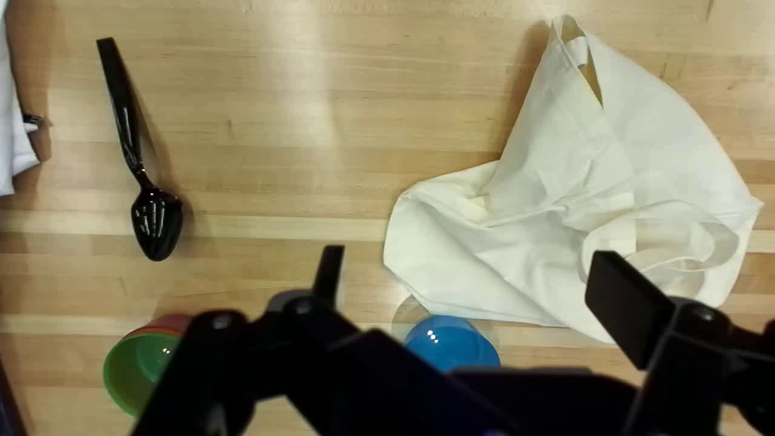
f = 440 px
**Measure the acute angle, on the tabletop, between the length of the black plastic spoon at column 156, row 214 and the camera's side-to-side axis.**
around 85°

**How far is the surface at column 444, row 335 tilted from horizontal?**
around 2°

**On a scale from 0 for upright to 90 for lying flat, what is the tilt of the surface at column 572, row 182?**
around 87°

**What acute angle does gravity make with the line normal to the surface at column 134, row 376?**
around 71°

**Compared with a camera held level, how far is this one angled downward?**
around 71°

